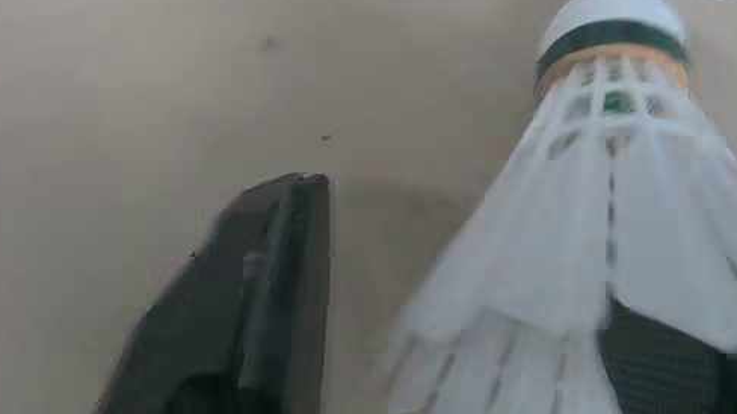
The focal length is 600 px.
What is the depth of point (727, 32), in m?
0.124
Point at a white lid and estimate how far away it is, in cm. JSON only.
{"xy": [638, 3], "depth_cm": 11.7}
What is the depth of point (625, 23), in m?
0.112
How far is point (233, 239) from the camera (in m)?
0.072
